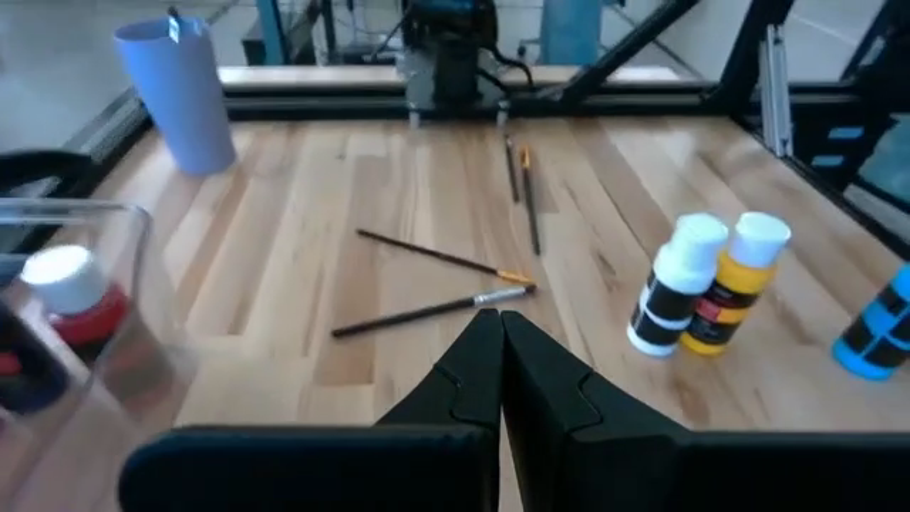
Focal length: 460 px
How much is the width of the white-capped small bottle located at (x=684, y=270) in cm? Tell me briefly.
Answer:
Roughly 3 centimetres.
What depth would a depth sensor at the camera report for the white-capped small bottle located at (x=684, y=270) in cm? Tell me briefly.
Answer:
Around 26 centimetres.
Estimate the true distance between the blue bottle located at (x=870, y=349) and the white-capped small bottle located at (x=684, y=270). Give it in cm. Answer in a sentence.
Answer:
It comes to 14 centimetres.
How far is the blue bottle located at (x=870, y=349) from me, looking through this camera in cm? Tell me briefly.
Answer:
Estimated at 29 centimetres.
